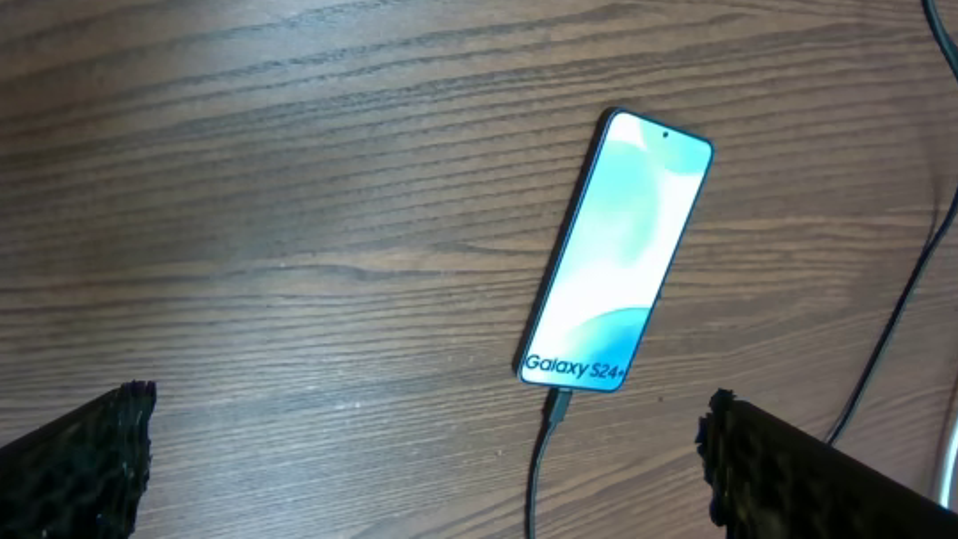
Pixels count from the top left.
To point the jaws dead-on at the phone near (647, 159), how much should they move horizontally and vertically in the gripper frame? 0.112 m to the right, 0.034 m down
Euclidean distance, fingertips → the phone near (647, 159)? 0.249 m
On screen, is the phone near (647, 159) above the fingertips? yes
